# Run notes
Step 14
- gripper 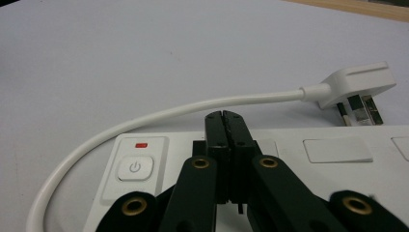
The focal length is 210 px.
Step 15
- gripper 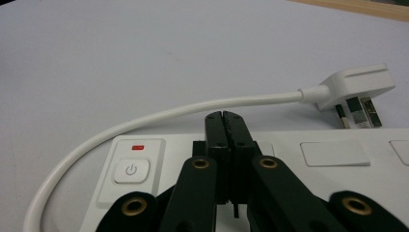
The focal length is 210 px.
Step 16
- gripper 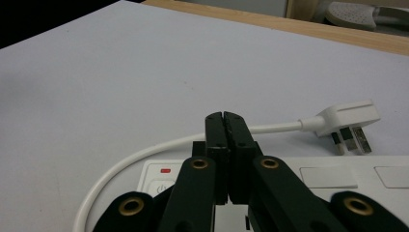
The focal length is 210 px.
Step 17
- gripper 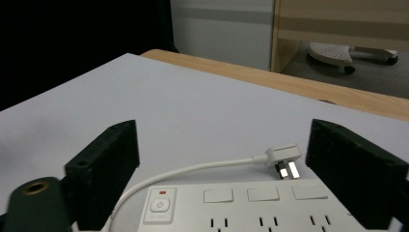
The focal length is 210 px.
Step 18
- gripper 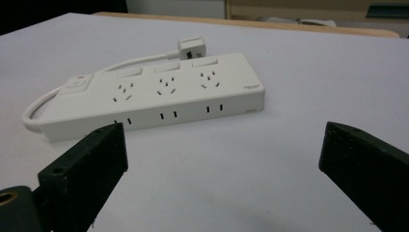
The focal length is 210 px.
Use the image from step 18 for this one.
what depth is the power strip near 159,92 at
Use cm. Approximately 20.6 cm.
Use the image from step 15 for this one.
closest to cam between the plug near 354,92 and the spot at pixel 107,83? The plug near 354,92, it seems.
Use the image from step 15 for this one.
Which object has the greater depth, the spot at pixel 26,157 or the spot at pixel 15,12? That's the spot at pixel 15,12.
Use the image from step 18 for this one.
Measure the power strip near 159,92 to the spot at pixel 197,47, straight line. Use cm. roughly 10.1 cm
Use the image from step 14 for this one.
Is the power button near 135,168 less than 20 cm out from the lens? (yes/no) yes
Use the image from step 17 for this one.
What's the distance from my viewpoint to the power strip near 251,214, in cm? It's about 19.1 cm away.
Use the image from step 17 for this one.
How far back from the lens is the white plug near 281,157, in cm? That's 23.0 cm.
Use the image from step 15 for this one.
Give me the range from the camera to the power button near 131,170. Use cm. Somewhere near 10.7 cm.
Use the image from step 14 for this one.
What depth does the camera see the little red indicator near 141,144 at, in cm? It's roughly 11.6 cm from the lens.
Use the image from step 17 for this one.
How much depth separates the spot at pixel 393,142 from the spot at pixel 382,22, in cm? 83.3 cm more distance.
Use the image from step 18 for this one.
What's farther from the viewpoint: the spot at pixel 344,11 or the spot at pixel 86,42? My answer is the spot at pixel 344,11.
